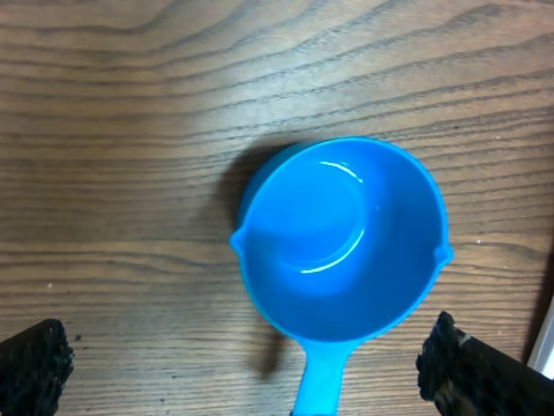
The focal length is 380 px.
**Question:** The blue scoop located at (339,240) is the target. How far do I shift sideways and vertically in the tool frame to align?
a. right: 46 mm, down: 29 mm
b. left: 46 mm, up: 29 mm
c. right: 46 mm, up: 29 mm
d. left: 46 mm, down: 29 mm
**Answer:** a

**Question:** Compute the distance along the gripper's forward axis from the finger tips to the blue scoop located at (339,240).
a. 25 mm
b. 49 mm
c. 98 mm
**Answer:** c

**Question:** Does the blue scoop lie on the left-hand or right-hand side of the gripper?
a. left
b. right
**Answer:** b

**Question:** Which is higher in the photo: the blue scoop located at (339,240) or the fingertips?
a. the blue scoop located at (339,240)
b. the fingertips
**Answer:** a

